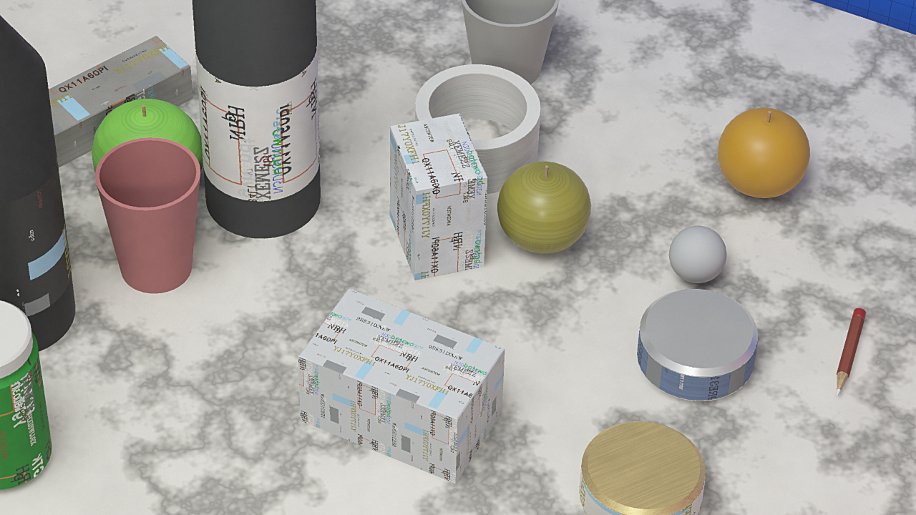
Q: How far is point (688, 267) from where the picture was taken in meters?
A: Approximately 1.92 metres.
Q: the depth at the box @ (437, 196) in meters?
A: Approximately 1.88 metres.
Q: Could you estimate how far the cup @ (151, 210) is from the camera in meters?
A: Approximately 1.85 metres.
